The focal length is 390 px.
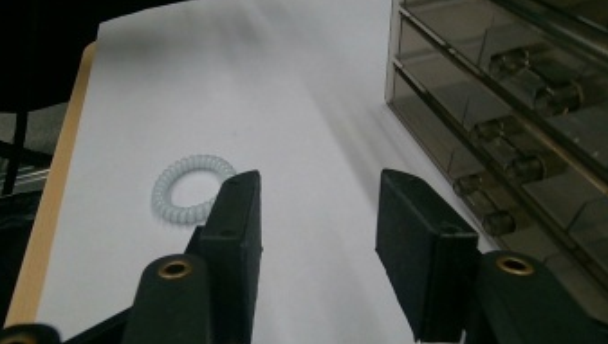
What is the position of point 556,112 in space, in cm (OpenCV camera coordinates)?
(8.9, -2.1, 14.2)

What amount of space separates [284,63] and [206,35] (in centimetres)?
10.7

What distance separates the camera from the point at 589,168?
0.14 metres

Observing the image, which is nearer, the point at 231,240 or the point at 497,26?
the point at 231,240

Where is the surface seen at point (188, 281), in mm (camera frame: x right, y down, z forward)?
(-19, 18, 63)

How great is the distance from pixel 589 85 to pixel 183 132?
0.24 metres

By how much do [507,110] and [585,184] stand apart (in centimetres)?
4.2

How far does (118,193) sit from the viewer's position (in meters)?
0.24

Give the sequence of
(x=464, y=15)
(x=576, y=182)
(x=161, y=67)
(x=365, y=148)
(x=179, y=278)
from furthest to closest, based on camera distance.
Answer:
(x=161, y=67), (x=365, y=148), (x=464, y=15), (x=576, y=182), (x=179, y=278)

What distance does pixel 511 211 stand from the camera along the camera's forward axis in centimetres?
17.9

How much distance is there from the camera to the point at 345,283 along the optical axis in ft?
0.62

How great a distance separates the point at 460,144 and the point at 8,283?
1.092ft

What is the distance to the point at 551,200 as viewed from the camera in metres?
0.16

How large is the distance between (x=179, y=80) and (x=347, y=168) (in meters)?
0.18

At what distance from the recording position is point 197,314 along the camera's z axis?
5.6cm

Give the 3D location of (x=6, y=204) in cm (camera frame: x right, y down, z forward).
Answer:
(-28.7, 3.1, 36.3)

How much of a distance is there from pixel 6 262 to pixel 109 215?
15.6 cm

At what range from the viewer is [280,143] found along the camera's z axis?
0.27 meters

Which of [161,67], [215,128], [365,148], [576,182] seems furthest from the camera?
[161,67]

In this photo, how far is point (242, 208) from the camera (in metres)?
0.08

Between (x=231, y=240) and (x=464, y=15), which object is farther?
(x=464, y=15)

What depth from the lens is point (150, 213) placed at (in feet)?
0.76

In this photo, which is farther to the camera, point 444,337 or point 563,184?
point 563,184
